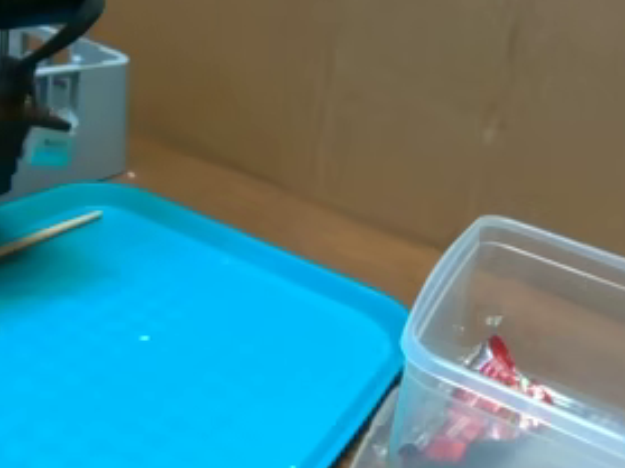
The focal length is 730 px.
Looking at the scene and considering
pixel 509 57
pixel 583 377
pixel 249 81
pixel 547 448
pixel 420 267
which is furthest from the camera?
pixel 249 81

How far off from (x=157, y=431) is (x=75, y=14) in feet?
0.718

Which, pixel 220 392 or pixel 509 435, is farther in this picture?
pixel 220 392

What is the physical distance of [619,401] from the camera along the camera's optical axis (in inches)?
17.52

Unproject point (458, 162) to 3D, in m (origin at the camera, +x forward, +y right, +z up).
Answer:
(0.621, 0.125, 0.061)

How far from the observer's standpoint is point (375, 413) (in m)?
0.412

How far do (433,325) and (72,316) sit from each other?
0.224 metres

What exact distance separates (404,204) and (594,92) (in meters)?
0.189

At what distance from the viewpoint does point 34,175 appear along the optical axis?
1.859 ft

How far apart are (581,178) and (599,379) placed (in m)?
0.194

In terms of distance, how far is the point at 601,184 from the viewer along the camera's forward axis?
1.878ft

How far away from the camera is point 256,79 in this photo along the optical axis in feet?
2.245

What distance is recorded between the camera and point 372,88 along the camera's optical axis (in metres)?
0.635

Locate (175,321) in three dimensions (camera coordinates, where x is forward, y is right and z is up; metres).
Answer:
(0.457, -0.085, -0.055)

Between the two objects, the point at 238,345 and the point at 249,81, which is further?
the point at 249,81

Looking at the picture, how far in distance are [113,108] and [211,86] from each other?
0.399ft

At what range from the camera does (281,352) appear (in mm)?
448

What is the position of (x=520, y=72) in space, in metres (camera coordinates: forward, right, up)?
(0.574, 0.166, 0.128)

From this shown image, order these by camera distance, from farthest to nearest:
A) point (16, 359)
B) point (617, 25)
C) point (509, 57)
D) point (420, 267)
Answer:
point (420, 267) > point (509, 57) > point (617, 25) > point (16, 359)

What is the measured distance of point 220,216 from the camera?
0.622m

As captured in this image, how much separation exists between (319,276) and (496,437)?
250 millimetres

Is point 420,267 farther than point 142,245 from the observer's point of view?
Yes

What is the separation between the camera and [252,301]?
496mm
